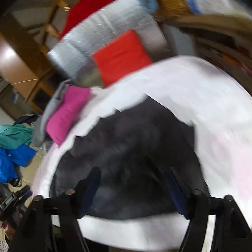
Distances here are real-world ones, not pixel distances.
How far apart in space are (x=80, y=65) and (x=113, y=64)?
1.304 ft

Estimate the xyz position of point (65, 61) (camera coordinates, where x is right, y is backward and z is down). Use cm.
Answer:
(-56.7, -90.5, -62.0)

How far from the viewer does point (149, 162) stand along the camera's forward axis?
9.49 inches

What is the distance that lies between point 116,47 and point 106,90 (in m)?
0.38

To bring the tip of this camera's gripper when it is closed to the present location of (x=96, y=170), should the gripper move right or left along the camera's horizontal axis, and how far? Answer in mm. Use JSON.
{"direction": "left", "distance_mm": 36}

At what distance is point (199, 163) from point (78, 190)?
21.6 centimetres

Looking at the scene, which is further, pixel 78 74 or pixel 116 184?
pixel 78 74

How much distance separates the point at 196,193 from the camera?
0.06m

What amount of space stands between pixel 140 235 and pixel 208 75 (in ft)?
1.73

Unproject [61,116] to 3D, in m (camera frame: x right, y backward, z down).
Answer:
(-0.360, -0.604, -0.059)

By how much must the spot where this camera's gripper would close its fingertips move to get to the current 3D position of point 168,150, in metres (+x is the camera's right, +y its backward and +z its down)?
(0.081, -0.110, 0.004)

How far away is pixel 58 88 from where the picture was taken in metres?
0.66

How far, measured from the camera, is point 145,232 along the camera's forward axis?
6.38 inches

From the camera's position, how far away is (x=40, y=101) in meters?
1.01

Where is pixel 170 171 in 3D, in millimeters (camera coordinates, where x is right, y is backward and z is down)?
(40, -97, 40)

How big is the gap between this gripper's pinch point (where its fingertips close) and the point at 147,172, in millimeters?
118

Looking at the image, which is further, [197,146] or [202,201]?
[197,146]

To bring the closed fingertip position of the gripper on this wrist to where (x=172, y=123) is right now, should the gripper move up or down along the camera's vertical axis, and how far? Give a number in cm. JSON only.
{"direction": "up", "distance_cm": 5.4}

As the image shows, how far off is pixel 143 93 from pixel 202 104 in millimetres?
243

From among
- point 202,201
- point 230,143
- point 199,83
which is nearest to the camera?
point 202,201

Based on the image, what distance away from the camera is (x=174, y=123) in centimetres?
27.6

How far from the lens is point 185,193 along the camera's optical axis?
0.07 m

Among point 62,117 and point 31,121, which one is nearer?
point 62,117

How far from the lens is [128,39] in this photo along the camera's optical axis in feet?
2.35

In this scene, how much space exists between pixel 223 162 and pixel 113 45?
3.168ft

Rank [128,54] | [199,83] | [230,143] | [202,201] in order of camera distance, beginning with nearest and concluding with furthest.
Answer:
[202,201] < [230,143] < [199,83] < [128,54]

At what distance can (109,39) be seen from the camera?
78.3cm
